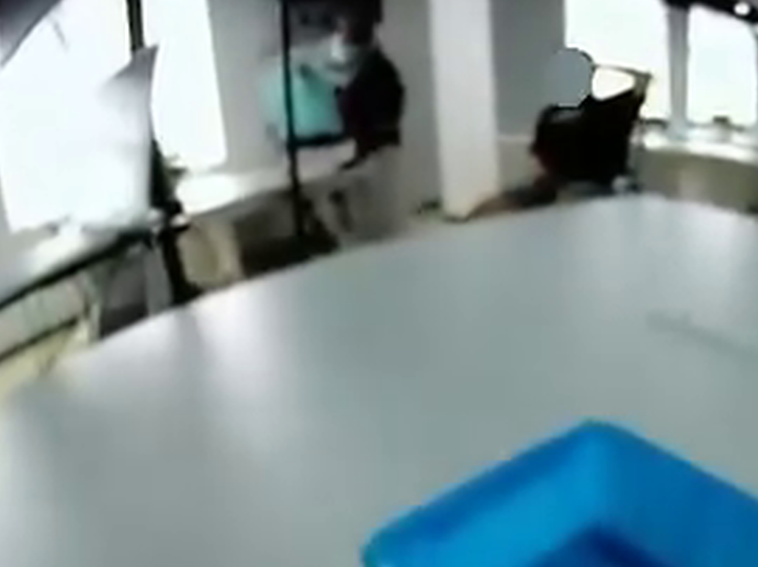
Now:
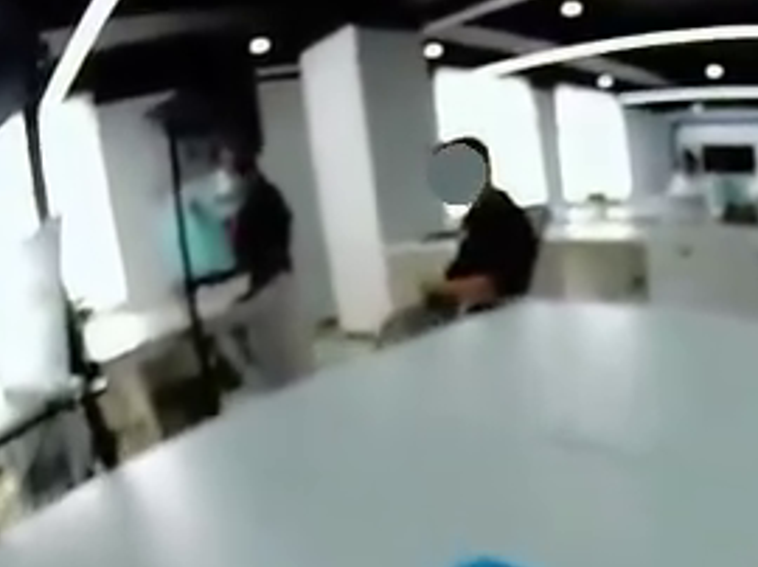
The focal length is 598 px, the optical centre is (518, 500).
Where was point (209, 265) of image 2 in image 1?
[314, 128]
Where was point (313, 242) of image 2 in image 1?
[423, 125]
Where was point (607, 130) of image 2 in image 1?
[739, 57]
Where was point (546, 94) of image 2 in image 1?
[679, 12]
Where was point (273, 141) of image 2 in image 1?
[392, 18]
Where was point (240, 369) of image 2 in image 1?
[336, 234]
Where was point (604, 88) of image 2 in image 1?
[741, 15]
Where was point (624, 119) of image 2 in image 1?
[757, 49]
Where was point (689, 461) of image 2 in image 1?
out of view
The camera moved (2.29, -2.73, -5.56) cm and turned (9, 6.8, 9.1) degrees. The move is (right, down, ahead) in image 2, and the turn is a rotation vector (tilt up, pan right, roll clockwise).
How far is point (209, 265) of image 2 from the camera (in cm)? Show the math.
Match in image 1: (314, 128)
Lens distortion: too large to triangulate
Depth by eye ≈ 156.4 cm
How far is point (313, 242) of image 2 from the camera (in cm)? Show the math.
Match in image 1: (423, 125)
Lens distortion: too large to triangulate
Depth by eye ≈ 415.0 cm
